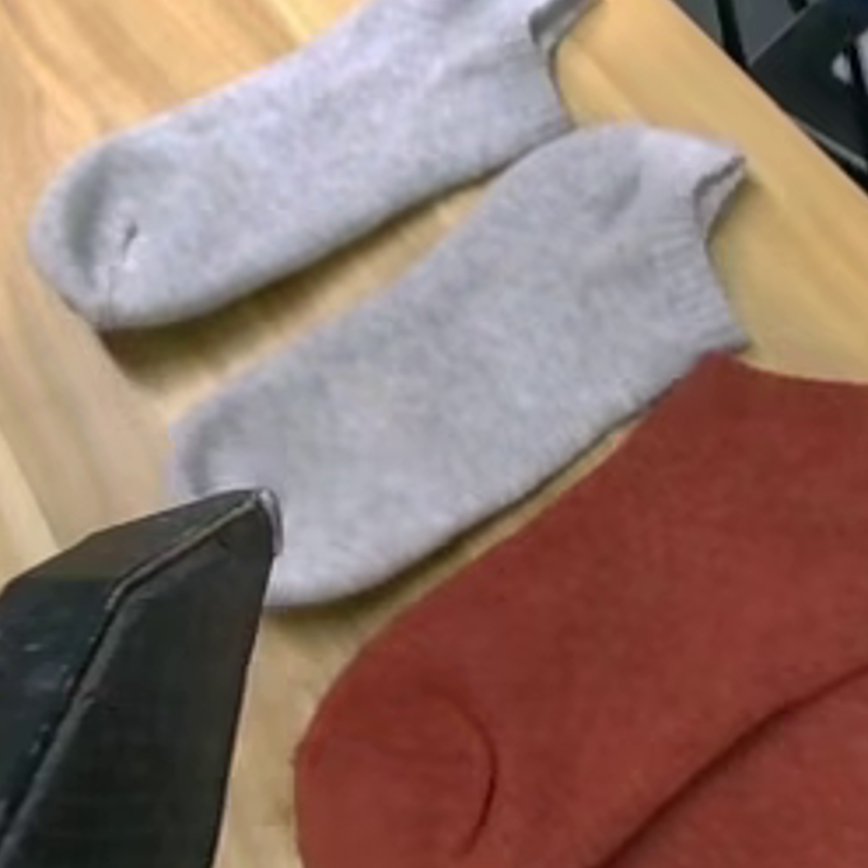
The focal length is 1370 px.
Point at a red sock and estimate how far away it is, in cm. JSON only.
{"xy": [782, 526], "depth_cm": 33.5}
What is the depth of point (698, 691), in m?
0.317
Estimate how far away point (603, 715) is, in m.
0.318
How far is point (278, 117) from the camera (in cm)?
41.9
